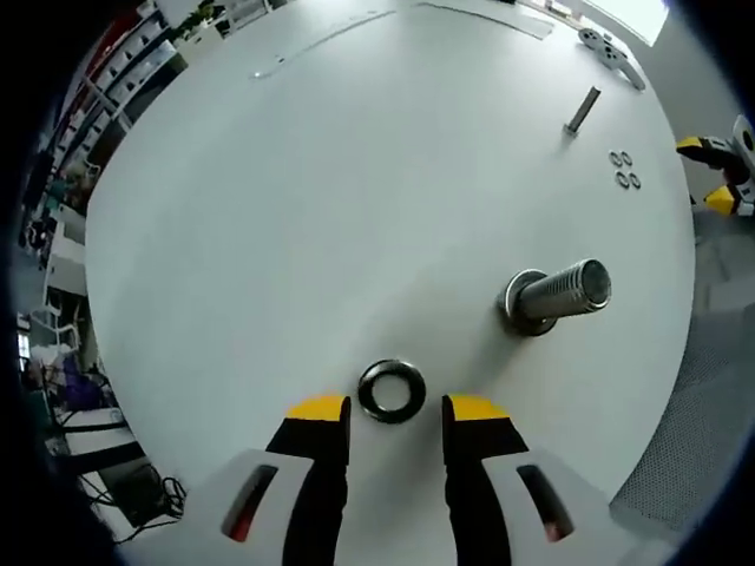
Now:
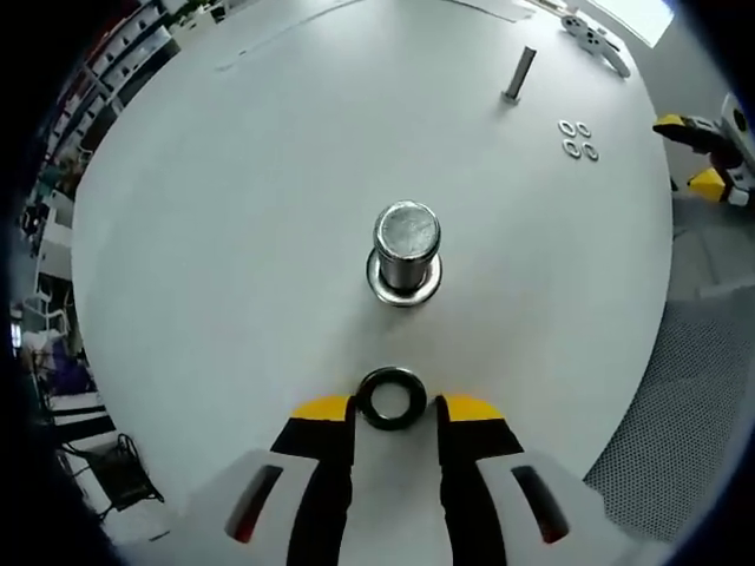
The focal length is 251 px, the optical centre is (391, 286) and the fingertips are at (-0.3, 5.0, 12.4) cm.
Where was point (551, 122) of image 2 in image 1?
[604, 152]
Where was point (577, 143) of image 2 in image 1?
[624, 172]
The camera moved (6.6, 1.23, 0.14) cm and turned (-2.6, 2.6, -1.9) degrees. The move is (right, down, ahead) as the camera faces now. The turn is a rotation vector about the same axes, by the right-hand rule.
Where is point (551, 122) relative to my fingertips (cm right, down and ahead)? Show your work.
Match in image 1: (604, 152)
Lens distortion: too large to triangulate
Depth by eye ≈ 15.2 cm
Right of the camera ≈ 14.2 cm
Down from the camera ≈ -14.7 cm
From the fingertips = (right, down, depth) - fingertips = (14.2, -14.7, 15.2) - (-0.3, 5.0, 12.4) = (14.5, -19.7, 2.8) cm
If I closed now, would that point be between the fingertips? no
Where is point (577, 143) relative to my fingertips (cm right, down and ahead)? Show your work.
Match in image 1: (624, 172)
Lens distortion: too large to triangulate
Depth by eye ≈ 14.8 cm
Right of the camera ≈ 16.5 cm
Down from the camera ≈ -12.8 cm
From the fingertips = (right, down, depth) - fingertips = (16.5, -12.8, 14.8) - (-0.3, 5.0, 12.4) = (16.8, -17.8, 2.4) cm
If I closed now, would that point be between the fingertips? no
